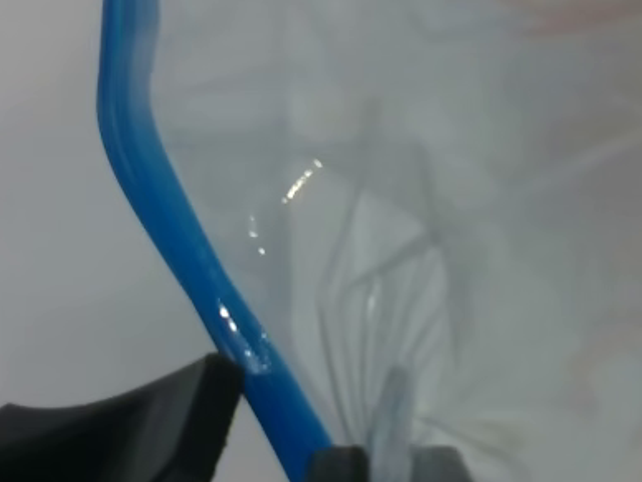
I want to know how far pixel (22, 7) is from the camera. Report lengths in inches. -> About 19.2 inches from the camera.
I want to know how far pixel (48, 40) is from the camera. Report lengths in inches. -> About 19.3 inches from the camera.
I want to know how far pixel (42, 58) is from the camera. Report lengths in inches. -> About 19.3 inches from the camera.
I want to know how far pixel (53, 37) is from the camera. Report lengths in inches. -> About 19.3 inches from the camera.
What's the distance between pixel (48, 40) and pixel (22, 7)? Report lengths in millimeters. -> Around 19 millimeters, point to point.
